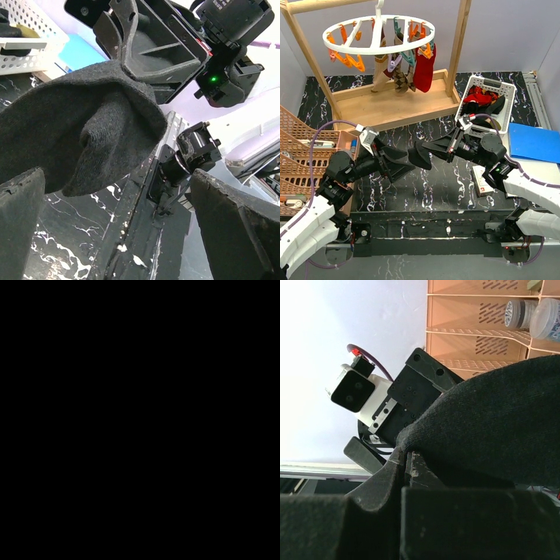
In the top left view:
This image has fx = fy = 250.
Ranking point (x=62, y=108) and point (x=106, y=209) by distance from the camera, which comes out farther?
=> Point (x=106, y=209).
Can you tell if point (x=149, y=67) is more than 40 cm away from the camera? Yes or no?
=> No.
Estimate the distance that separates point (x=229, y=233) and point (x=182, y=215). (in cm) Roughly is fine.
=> 47 cm.
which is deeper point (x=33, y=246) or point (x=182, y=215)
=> Point (x=182, y=215).
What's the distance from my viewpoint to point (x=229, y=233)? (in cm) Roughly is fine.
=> 10 cm.
